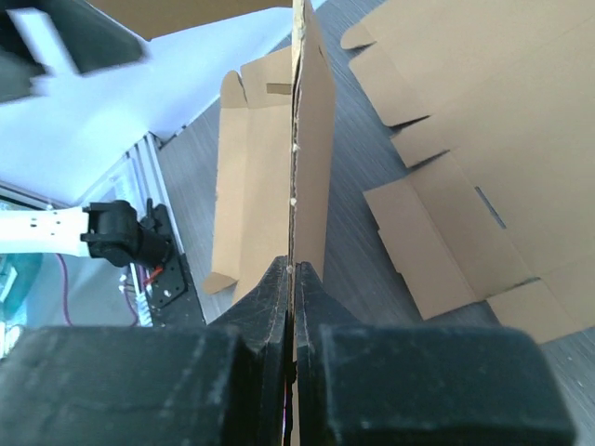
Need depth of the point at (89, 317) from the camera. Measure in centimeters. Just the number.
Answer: 70.4
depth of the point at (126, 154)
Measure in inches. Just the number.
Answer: 32.6
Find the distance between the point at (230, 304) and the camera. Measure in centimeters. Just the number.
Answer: 54.9
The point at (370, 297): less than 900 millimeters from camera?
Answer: yes
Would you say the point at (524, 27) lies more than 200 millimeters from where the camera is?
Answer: yes
